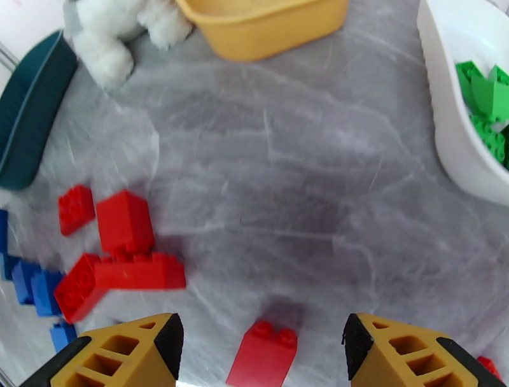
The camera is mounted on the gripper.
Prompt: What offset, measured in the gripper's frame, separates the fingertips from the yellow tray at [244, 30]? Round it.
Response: Relative to the gripper's fingertips, the yellow tray at [244, 30] is positioned 1 in to the left, 5 in up and 6 in forward.

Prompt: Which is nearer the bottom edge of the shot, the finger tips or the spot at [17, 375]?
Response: The spot at [17, 375] is closer to the bottom edge than the finger tips.

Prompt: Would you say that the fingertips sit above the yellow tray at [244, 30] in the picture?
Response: No.

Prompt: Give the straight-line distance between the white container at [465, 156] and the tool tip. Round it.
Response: Measured at the fingertips, my distance to the white container at [465, 156] is 6 in.

